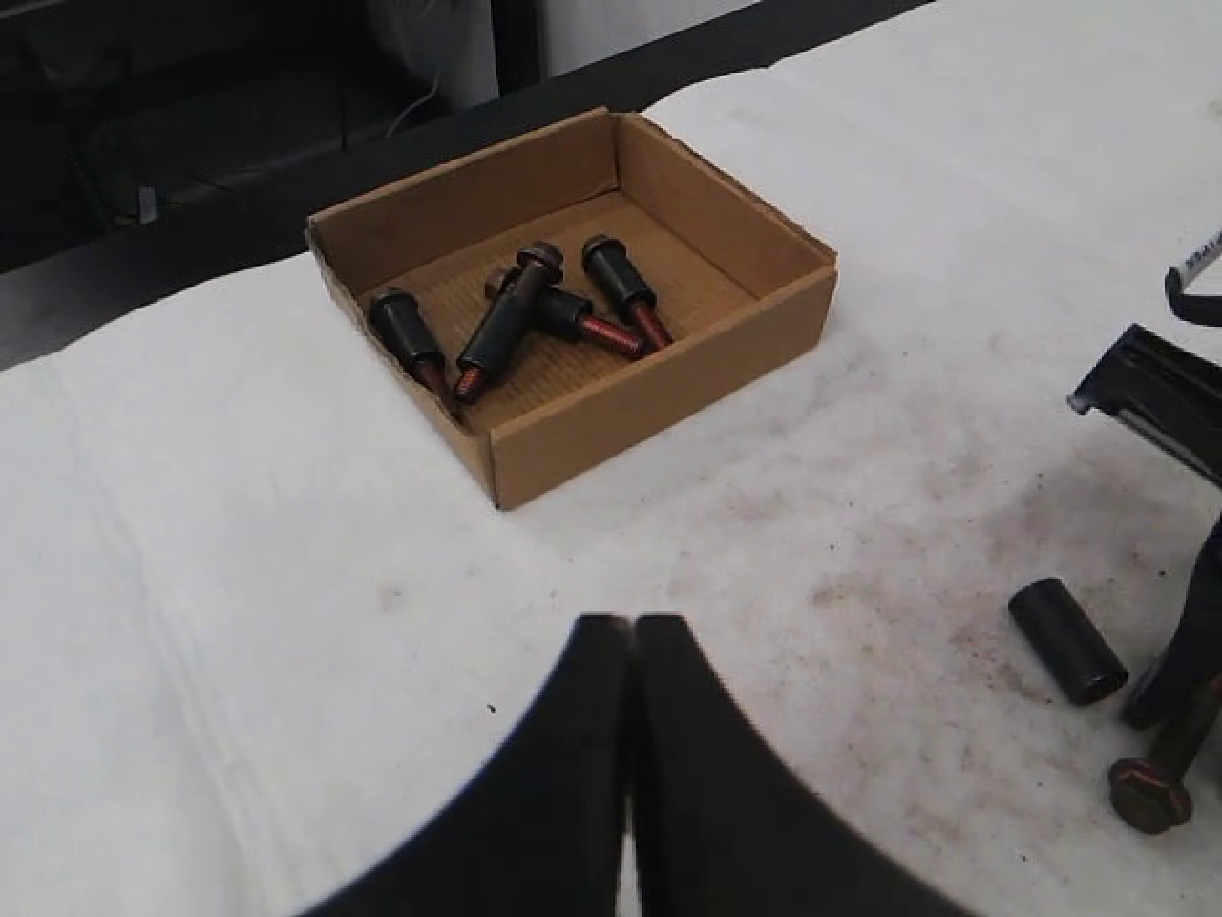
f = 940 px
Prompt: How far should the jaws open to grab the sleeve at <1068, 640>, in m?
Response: about 0.018 meters

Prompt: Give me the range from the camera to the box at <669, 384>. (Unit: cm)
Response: about 33.5 centimeters

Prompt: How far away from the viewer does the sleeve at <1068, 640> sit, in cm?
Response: about 27.3 centimeters

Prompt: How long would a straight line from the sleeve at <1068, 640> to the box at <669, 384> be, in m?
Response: about 0.148 meters

